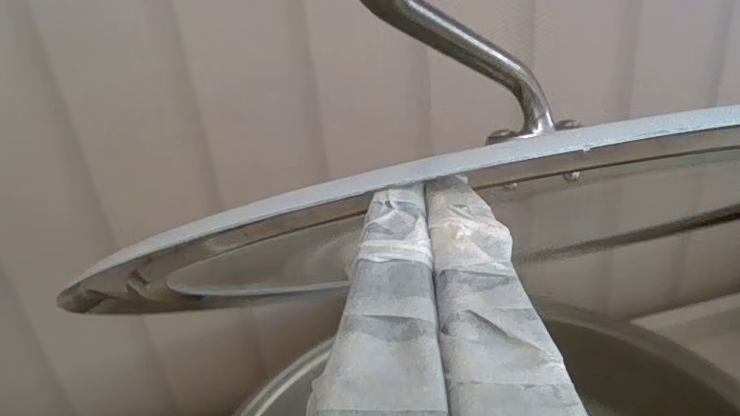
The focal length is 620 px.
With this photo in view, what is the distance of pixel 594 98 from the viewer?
0.425 metres

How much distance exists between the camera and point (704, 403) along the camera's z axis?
335mm

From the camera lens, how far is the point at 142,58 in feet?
1.178

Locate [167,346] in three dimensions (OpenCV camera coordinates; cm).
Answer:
(-14.7, 10.1, 45.6)

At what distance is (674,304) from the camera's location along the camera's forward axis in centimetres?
51.3

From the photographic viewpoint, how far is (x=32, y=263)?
40.7 centimetres

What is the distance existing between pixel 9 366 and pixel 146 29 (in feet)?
0.868

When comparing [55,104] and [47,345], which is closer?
[55,104]

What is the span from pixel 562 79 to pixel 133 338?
1.145 feet

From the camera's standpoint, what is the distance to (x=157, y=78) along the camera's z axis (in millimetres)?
366

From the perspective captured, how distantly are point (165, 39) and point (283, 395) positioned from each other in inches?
8.69

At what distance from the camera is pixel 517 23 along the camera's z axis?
392 millimetres

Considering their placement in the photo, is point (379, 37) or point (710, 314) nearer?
point (379, 37)

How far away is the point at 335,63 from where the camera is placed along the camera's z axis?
38.2cm

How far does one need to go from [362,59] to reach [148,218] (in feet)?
0.565

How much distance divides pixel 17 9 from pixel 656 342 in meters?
0.401

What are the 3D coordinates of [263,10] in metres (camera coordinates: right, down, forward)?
(-0.060, -0.112, 0.360)

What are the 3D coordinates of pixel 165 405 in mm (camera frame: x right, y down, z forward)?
(-158, 153, 481)

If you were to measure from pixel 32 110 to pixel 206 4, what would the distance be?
4.66 inches

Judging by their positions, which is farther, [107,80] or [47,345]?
[47,345]

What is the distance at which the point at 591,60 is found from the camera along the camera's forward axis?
412 mm
